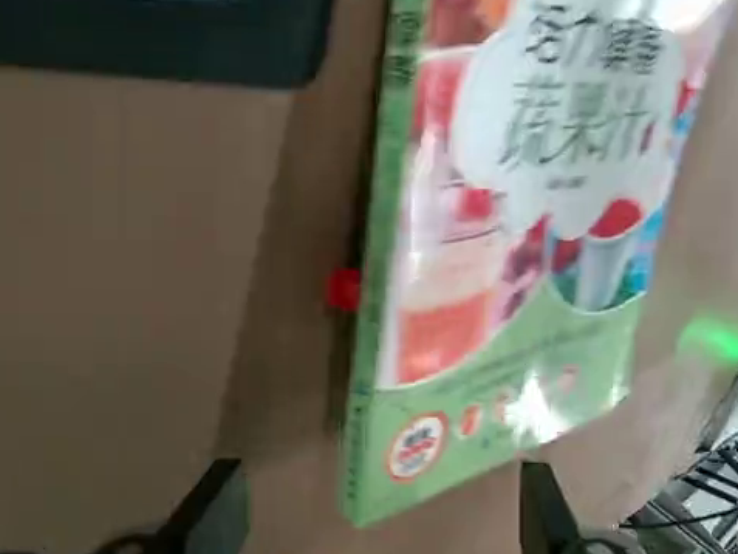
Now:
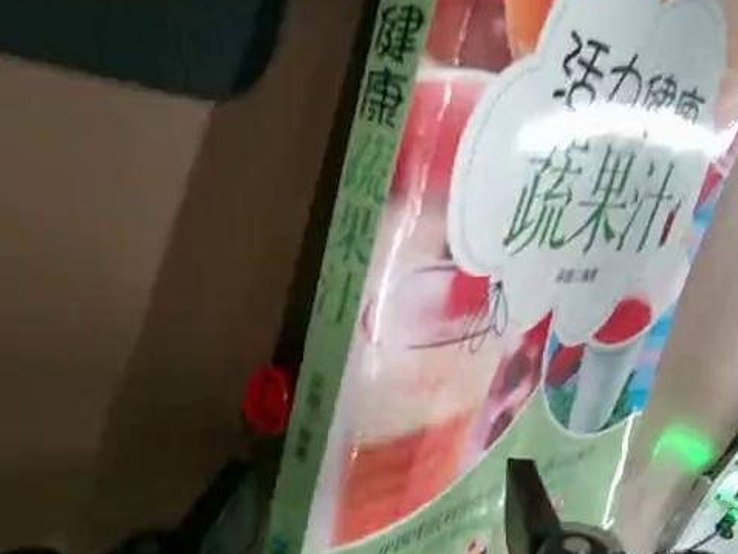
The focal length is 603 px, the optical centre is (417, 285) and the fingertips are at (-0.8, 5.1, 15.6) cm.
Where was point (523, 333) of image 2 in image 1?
[525, 230]
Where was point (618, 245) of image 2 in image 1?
[600, 156]
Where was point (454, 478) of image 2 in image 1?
[482, 342]
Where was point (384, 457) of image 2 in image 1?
[427, 322]
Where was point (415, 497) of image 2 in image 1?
[453, 354]
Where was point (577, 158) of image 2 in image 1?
[553, 94]
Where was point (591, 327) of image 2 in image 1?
[585, 224]
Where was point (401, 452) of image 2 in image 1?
[439, 319]
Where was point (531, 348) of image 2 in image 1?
[533, 242]
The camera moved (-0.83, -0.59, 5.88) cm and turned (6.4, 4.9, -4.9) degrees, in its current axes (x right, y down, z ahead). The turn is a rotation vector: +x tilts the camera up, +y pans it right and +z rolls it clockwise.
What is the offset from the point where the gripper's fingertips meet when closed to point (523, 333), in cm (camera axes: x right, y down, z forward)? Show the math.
Same point in image 1: (525, 230)
Lens distortion: small
Corrected for the turn = (525, 230) rotated by (-6.4, -4.9, 4.9) degrees = (474, 305)
Disparity in x = 474 - 523 = -49 px
Pixels from centre = 474 - 417 = 57 px
Depth = (focal length · move right - pixels from centre · move ahead) / disparity = (603 · (-0.83) - 57 · 5.88) / (-49) = (-500.49 - 335.16) / (-49) = -835.65 / (-49) = 17.1 cm
Right of the camera = (x - centre x) · depth / focal length = (523 - 417) · 17.1 / 603 = 3.0 cm
Down from the camera = (y - centre y) · depth / focal length = (333 - 285) · 17.1 / 603 = 1.4 cm
Offset = (right, down, depth) - fingertips = (3.0, 1.4, 17.1) - (-0.8, 5.1, 15.6) = (3.8, -3.7, 1.5) cm
Between the fingers? no
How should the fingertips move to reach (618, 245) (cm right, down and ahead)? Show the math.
Same point in image 1: (600, 156)
Lens distortion: small
Corrected for the turn = (600, 156) rotated by (-6.4, -4.9, 4.9) degrees = (550, 240)
Disparity in x = 550 - 618 = -68 px
Pixels from centre = 550 - 417 = 133 px
Depth = (focal length · move right - pixels from centre · move ahead) / disparity = (603 · (-0.83) - 133 · 5.88) / (-68) = (-500.49 - 782.04) / (-68) = -1282.53 / (-68) = 18.9 cm
Right of the camera = (x - centre x) · depth / focal length = (618 - 417) · 18.9 / 603 = 6.3 cm
Down from the camera = (y - centre y) · depth / focal length = (245 - 285) · 18.9 / 603 = -1.3 cm
Offset = (right, down, depth) - fingertips = (6.3, -1.3, 18.9) - (-0.8, 5.1, 15.6) = (7.1, -6.4, 3.3) cm
Between the fingers? no
